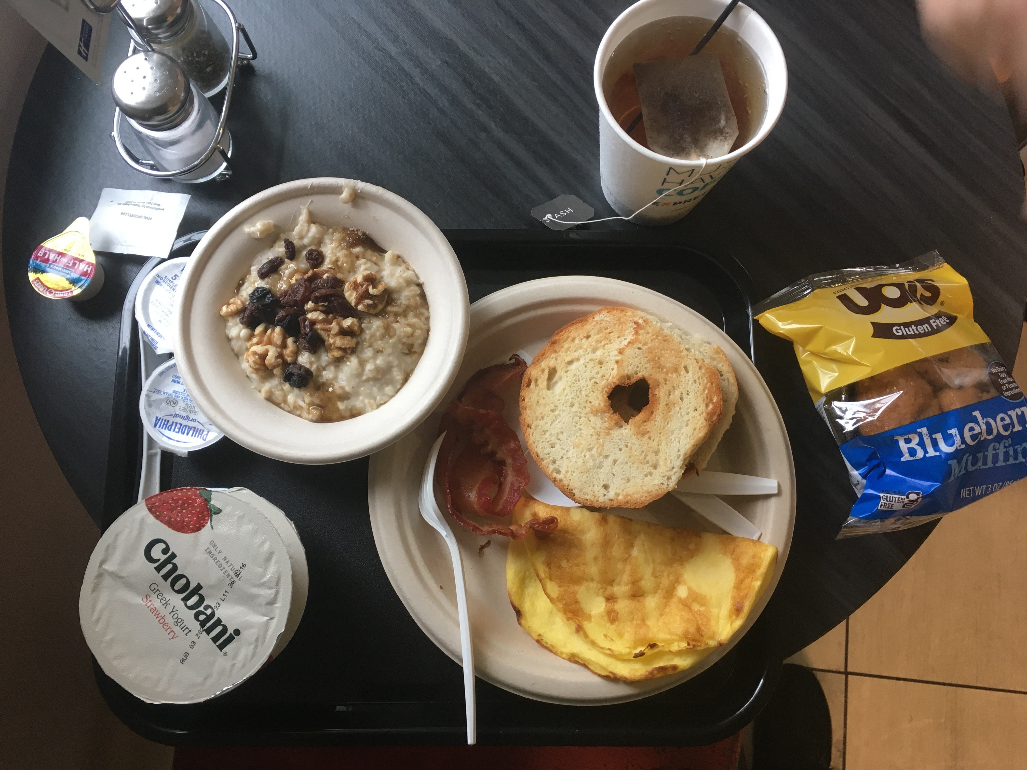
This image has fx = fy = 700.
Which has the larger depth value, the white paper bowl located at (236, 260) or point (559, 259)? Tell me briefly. Point (559, 259) is the more distant one.
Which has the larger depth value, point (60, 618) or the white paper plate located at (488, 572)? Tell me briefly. Point (60, 618) is the more distant one.
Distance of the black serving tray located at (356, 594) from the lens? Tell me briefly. Somewhere near 15.5 inches.
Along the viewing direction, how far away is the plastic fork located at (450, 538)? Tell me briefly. Maybe 14.7 inches.
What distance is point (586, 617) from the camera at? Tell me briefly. I'd say 14.5 inches.
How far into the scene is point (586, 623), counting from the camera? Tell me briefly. Maybe 14.4 inches.
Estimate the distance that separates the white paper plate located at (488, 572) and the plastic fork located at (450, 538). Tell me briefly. Roughly 1.3 inches.
